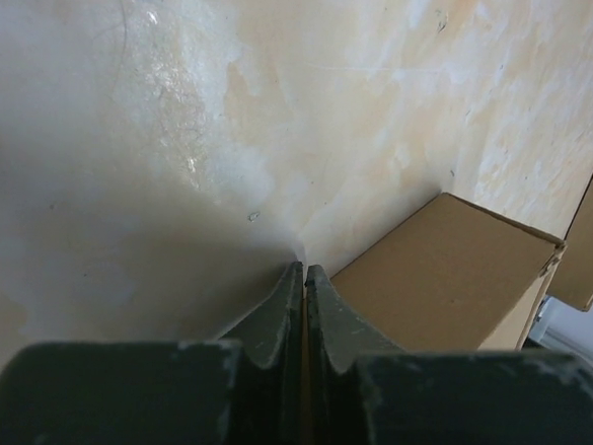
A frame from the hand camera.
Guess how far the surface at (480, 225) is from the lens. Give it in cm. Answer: 17.2 cm.
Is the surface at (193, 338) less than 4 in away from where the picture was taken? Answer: No.
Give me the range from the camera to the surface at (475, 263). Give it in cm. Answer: 15.7 cm.
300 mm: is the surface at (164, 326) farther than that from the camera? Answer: No.
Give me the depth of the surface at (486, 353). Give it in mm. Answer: 33 mm.
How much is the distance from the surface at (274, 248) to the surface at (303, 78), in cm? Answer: 5.7 cm.
